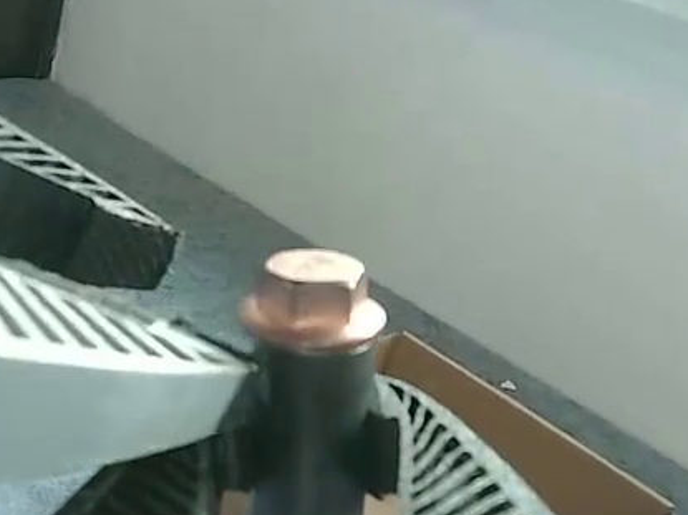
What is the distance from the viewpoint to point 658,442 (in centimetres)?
46.0

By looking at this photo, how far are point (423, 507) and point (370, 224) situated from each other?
0.474 meters

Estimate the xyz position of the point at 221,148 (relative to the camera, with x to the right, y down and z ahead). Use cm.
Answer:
(-10.5, -9.3, 63.9)

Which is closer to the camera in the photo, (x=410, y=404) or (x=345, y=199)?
(x=410, y=404)

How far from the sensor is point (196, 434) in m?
0.096

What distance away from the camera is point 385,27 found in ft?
1.726

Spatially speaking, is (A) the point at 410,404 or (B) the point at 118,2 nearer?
(A) the point at 410,404

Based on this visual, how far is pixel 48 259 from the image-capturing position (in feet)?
0.394

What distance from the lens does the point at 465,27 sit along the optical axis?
0.491 m

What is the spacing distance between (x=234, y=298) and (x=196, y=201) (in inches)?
6.07

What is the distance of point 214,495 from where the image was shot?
9.6 cm

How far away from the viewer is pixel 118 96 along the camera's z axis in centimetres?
70.8

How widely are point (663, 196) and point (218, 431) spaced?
395mm

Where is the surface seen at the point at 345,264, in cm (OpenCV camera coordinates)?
(0.0, 0.1, 10.5)

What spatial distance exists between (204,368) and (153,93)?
62.6 centimetres

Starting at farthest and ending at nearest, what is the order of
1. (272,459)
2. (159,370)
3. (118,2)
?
(118,2) → (272,459) → (159,370)

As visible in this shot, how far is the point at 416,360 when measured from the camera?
37.5 cm
